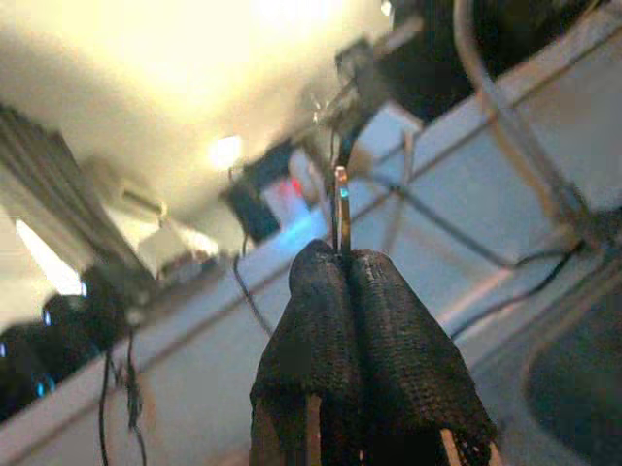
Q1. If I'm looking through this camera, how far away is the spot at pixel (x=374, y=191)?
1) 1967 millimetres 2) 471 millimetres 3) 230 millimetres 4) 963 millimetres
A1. 2) 471 millimetres

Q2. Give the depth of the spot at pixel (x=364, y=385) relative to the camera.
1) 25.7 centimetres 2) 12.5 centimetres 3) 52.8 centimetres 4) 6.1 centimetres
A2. 4) 6.1 centimetres

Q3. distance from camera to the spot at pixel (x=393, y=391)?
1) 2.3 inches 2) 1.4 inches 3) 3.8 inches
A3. 1) 2.3 inches

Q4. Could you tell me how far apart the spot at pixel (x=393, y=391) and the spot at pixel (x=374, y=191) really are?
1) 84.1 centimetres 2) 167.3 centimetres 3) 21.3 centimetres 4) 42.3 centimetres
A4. 4) 42.3 centimetres

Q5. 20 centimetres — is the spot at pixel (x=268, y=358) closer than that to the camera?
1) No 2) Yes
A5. 2) Yes

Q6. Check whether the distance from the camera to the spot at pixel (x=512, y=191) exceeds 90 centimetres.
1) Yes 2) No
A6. 2) No

